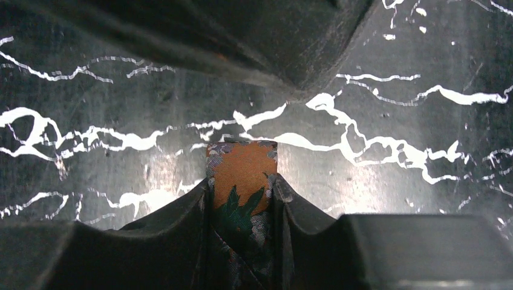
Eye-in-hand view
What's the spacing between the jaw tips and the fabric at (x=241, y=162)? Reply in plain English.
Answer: Distance is 30 millimeters.
